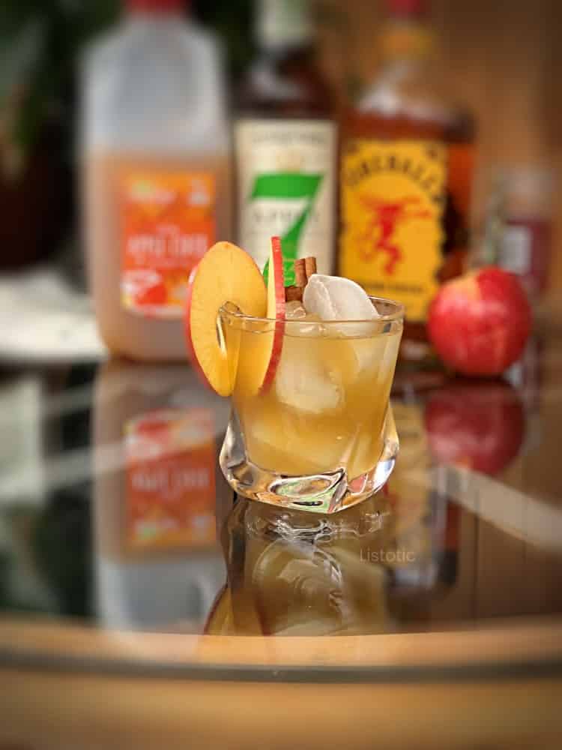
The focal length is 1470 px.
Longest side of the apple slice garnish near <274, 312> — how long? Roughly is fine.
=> About 7 centimeters.
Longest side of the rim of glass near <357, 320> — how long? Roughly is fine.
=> About 8 centimeters.
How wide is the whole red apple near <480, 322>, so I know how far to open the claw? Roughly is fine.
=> The whole red apple near <480, 322>: about 8 centimeters.
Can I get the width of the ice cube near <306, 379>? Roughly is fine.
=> I'd estimate 3 centimeters.
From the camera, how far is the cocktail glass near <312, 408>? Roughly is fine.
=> Roughly 66 centimeters.
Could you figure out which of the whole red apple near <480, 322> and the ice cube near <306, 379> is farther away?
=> The whole red apple, I'd say.
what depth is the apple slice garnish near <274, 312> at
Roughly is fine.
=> The apple slice garnish near <274, 312> sits about 65 centimeters away.
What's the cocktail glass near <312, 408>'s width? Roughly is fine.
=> Roughly 9 centimeters.
